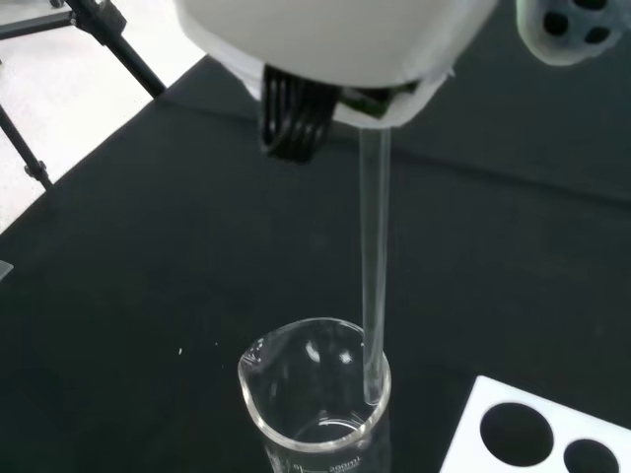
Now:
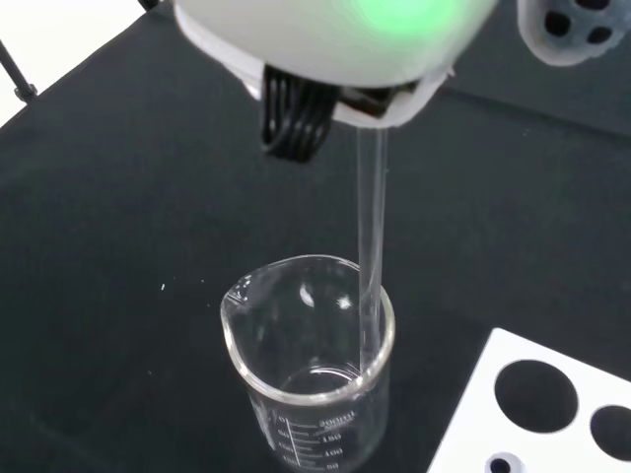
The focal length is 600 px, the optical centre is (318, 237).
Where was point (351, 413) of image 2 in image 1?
[357, 458]
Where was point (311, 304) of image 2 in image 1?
[317, 360]
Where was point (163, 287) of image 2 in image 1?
[179, 351]
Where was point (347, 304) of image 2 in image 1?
[348, 358]
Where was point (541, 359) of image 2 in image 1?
[520, 401]
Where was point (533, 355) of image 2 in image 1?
[513, 398]
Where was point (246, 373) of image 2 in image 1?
[263, 426]
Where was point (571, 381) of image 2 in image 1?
[546, 420]
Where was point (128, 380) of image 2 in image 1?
[152, 440]
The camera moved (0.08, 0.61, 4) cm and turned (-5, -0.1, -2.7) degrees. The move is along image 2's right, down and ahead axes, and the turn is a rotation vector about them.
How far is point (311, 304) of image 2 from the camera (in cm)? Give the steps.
Same point in image 1: (317, 360)
Lens distortion: small
With the camera's turn undone = (317, 360) rotated by (5, 0.1, 2.7) degrees = (314, 306)
Parallax in x = 314 - 311 = 3 px, too small to triangulate
Estimated depth ≈ 27.1 cm
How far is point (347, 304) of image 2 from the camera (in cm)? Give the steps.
Same point in image 1: (348, 358)
Lens distortion: small
With the camera's turn undone = (348, 358) rotated by (5, 0.1, 2.7) degrees = (344, 306)
Parallax in x = 344 - 347 = -3 px, too small to triangulate
Estimated depth ≈ 26.4 cm
